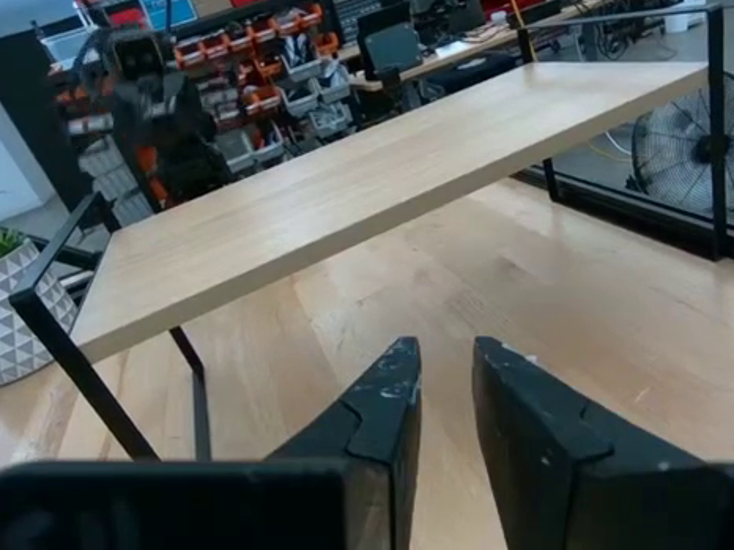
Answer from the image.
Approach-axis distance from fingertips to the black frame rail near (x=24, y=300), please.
10.8 centimetres
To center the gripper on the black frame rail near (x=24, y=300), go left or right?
left
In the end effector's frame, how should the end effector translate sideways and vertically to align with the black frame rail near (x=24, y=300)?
left 17.4 centimetres and down 3.6 centimetres
